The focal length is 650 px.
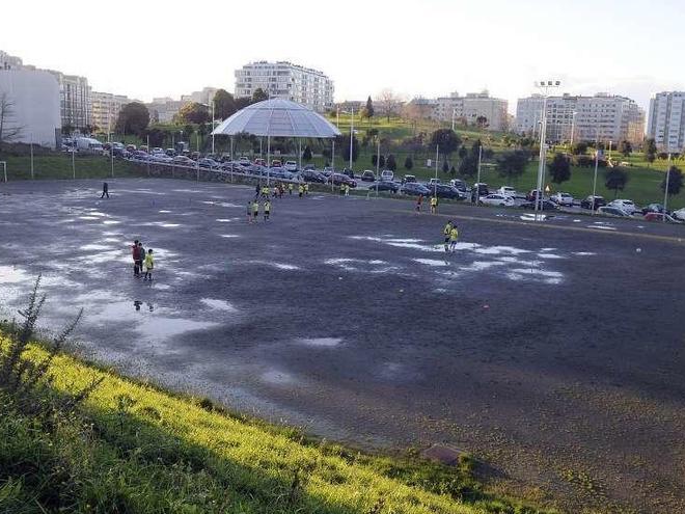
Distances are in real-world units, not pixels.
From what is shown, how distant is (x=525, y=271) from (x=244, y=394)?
45.1ft

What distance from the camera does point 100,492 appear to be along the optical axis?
441 cm

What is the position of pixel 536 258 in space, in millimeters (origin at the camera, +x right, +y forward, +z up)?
(7462, 24827, -39)

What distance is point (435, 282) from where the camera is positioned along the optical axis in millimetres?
19771

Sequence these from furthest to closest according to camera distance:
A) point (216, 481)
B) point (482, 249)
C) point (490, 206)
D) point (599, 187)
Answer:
point (599, 187) → point (490, 206) → point (482, 249) → point (216, 481)

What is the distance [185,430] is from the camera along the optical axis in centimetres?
802

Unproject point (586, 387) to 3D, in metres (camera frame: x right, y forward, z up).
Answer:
(4.30, 11.29, -2.30)

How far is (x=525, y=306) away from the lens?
56.2 feet

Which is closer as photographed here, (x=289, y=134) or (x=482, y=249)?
(x=482, y=249)

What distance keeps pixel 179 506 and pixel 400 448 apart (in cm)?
501

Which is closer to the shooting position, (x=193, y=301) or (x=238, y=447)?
(x=238, y=447)

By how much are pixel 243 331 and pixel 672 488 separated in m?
9.06

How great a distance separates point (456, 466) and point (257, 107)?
2422 inches

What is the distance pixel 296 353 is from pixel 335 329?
6.15 ft

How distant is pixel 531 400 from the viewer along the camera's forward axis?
1070cm

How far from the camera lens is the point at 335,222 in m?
33.6

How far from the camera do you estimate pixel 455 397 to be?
1080cm

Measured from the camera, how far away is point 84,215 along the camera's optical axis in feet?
111

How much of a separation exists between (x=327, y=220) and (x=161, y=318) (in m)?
19.5

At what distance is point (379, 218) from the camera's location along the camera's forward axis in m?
35.8

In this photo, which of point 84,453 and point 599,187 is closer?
point 84,453

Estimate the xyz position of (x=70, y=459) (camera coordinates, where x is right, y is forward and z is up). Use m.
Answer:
(-1.85, 4.57, -1.38)

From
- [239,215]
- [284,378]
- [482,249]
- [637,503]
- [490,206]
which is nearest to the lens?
[637,503]
